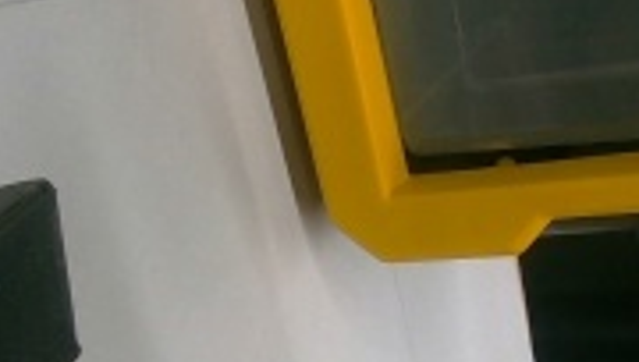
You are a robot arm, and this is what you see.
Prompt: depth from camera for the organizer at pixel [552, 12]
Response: ~15.1 centimeters.

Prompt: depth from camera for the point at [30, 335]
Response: ~8.0 centimeters.

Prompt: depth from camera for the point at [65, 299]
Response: ~8.8 centimeters.

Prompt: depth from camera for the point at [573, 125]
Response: ~15.6 centimeters.

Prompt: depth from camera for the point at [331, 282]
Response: ~19.8 centimeters.

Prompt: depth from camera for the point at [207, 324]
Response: ~15.0 centimeters.

